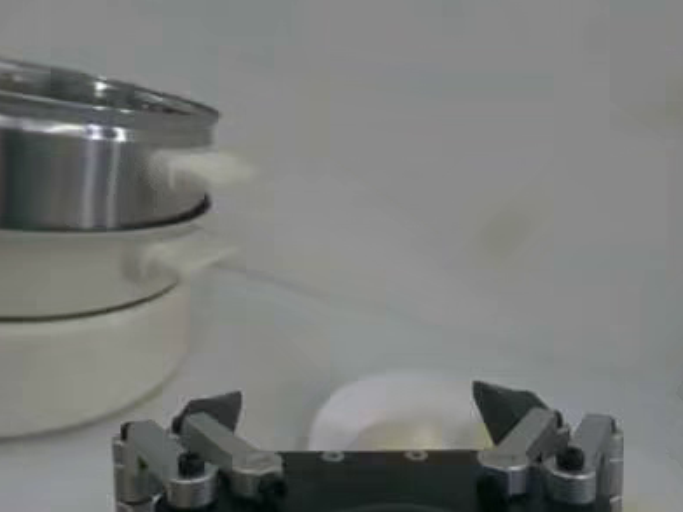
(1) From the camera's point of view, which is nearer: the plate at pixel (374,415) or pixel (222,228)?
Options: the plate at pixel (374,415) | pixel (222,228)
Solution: the plate at pixel (374,415)
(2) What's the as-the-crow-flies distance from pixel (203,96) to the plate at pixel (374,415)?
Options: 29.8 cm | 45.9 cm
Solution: 45.9 cm
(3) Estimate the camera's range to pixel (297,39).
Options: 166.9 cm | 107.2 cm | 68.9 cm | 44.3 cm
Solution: 68.9 cm
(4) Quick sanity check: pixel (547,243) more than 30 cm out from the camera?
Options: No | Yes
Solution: Yes
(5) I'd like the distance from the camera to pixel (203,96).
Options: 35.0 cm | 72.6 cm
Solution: 72.6 cm
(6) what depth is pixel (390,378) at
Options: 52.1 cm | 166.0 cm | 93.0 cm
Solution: 52.1 cm
